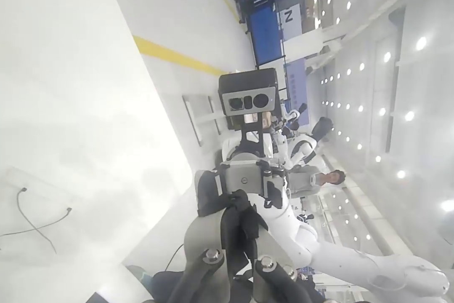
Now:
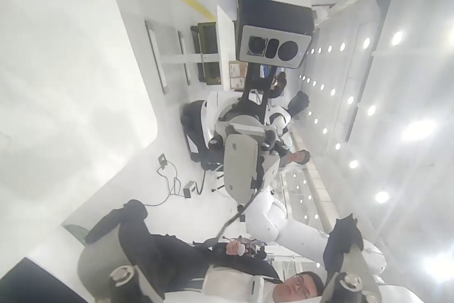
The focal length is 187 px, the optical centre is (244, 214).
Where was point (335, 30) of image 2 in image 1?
[350, 55]
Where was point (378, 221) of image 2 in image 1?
[452, 234]
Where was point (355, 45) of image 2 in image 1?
[375, 61]
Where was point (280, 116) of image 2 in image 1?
[306, 143]
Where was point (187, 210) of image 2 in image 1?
hidden
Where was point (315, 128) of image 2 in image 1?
[348, 146]
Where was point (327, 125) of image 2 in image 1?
[360, 140]
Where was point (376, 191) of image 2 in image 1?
[440, 200]
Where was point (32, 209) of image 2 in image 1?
[100, 250]
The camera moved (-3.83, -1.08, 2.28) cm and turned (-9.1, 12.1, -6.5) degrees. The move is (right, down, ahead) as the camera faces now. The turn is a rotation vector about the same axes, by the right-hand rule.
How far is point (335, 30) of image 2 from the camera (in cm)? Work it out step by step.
Same point in image 1: (350, 55)
Lens distortion: small
With the camera's turn undone = (350, 55) rotated by (9.1, -12.1, 6.5) degrees = (333, 30)
Disparity in x = 333 - 335 = -2 px, too small to triangulate
Depth by eye ~ 535.4 cm
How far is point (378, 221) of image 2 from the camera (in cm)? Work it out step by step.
Same point in image 1: (452, 234)
Lens distortion: small
With the camera's turn undone = (452, 234) rotated by (9.1, -12.1, 6.5) degrees = (377, 220)
Disparity in x = 377 - 378 = -1 px, too small to triangulate
Depth by eye ~ 474.1 cm
